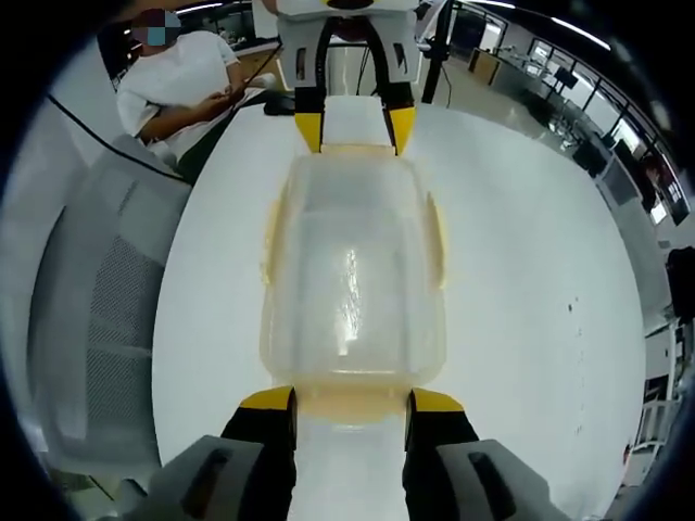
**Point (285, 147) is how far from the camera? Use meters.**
Roughly 0.314 m.

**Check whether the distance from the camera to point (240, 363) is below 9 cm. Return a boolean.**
False

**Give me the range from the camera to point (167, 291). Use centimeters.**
Close to 22.0 cm.

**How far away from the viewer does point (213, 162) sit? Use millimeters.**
307 mm or so.

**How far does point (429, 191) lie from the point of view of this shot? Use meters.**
It's about 0.281 m away.

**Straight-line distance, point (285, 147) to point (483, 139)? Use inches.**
I get 15.7 in.

